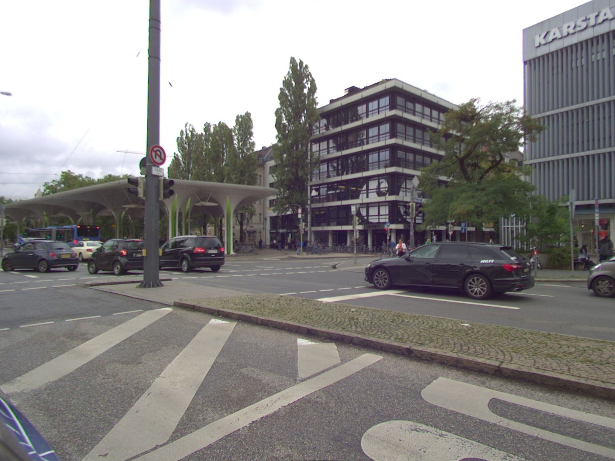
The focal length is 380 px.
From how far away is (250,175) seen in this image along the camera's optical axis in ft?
231

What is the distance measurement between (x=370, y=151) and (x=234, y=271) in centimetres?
3712

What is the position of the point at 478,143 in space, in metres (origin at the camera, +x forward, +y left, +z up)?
(18.77, -8.49, 4.21)

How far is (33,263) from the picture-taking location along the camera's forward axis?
1822 centimetres

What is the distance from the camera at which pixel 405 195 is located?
51145 millimetres

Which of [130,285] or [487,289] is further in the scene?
[130,285]

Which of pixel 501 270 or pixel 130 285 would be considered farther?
pixel 130 285

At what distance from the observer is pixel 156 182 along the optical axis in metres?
33.3

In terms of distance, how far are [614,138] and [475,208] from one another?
68.3 feet

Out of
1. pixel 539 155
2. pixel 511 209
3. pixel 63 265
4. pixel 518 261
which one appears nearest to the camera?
pixel 518 261

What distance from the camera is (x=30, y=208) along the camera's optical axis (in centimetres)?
5868

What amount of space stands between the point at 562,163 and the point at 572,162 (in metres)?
0.77

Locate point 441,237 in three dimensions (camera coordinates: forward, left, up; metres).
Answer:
(57.87, -20.52, -1.08)

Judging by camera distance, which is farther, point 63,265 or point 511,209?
point 511,209

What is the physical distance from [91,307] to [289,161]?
4748 cm

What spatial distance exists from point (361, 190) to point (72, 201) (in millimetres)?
36346

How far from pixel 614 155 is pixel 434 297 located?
98.1ft

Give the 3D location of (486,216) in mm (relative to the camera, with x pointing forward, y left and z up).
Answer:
(18244, -8669, 636)

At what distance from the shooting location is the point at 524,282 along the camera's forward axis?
869 centimetres

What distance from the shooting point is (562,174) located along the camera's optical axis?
1286 inches

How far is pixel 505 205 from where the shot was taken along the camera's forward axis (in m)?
20.0

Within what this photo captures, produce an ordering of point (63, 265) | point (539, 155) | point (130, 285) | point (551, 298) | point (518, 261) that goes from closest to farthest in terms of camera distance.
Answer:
point (518, 261)
point (551, 298)
point (130, 285)
point (63, 265)
point (539, 155)

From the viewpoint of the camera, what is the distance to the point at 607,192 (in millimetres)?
29963
